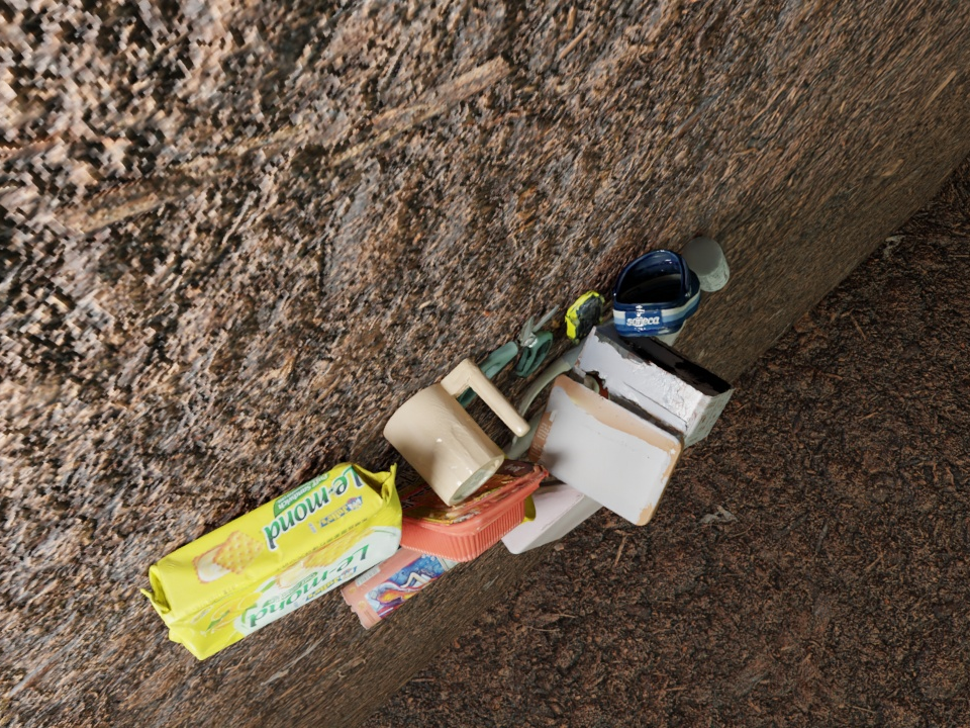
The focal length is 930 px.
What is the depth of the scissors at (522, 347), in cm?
107.6
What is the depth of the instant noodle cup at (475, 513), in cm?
107.7
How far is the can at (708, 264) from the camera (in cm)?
136.1
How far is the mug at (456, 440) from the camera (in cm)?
97.9
